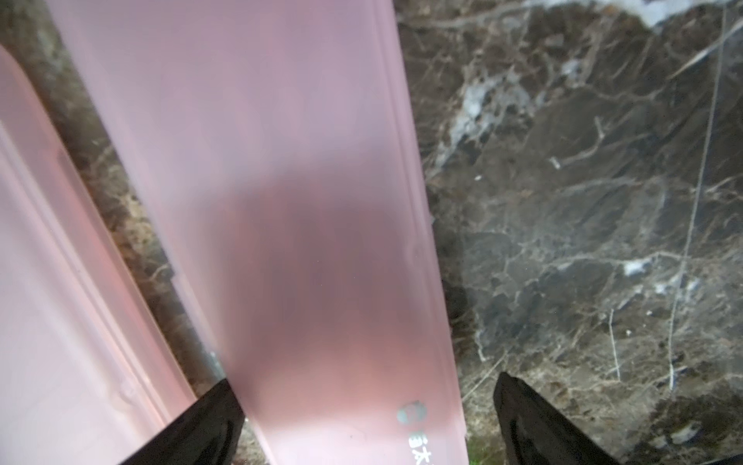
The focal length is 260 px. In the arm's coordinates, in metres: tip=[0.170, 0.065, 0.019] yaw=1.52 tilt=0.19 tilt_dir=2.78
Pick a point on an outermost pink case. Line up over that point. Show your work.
Outermost pink case: pixel (251, 100)
Spot straight below the gripper: (368, 369)
Error right in the picture ≈ -0.036 m
Error up in the picture ≈ 0.089 m
Picture right, in the arm's axes = (cos(yaw), sin(yaw)) = (cos(1.52), sin(1.52)) = (0.051, 0.999)
Picture up, in the arm's axes = (-sin(yaw), cos(yaw)) = (-0.999, 0.051)
Move = error right × picture right + error up × picture up = -0.036 × (0.051, 0.999) + 0.089 × (-0.999, 0.051) = (-0.091, -0.031) m
Target = tip + move = (0.170, 0.065) + (-0.091, -0.031) = (0.079, 0.034) m
Distance to move = √((-0.091)² + (-0.031)²) = 0.096 m
Lined up already (within 0.02 m)? 0.096 ≥ 0.02, so no
